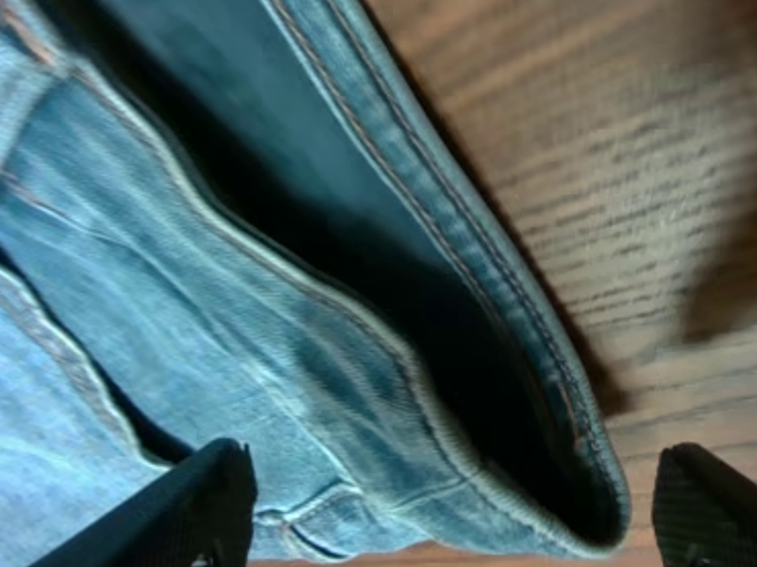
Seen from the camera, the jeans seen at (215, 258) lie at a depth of 108 millimeters.
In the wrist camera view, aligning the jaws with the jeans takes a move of 39 millimeters to the left and 22 millimeters up.
